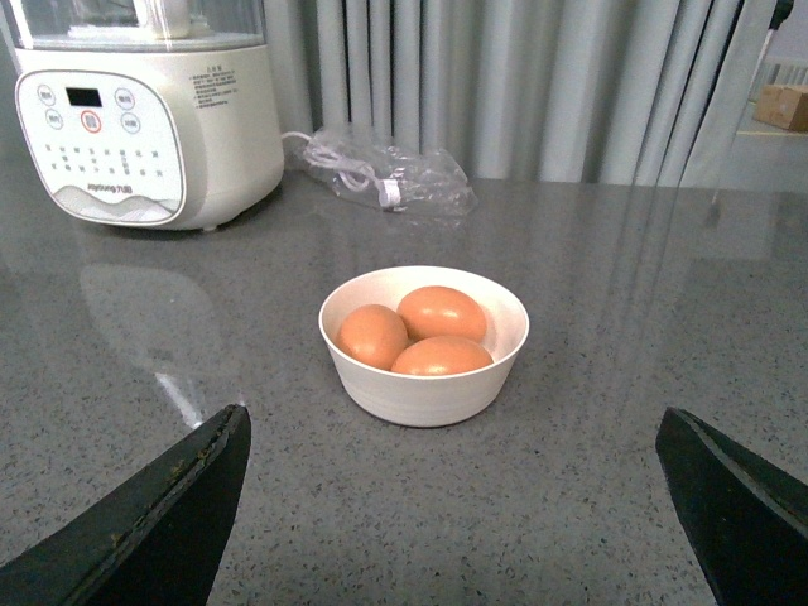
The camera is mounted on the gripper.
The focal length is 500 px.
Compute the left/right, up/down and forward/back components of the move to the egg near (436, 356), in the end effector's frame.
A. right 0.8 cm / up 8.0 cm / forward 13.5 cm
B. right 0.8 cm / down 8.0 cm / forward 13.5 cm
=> B
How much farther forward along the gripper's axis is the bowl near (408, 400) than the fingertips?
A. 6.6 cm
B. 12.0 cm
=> B
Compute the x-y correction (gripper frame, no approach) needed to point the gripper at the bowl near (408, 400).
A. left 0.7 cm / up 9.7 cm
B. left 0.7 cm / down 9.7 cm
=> B
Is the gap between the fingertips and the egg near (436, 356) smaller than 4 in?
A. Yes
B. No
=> B
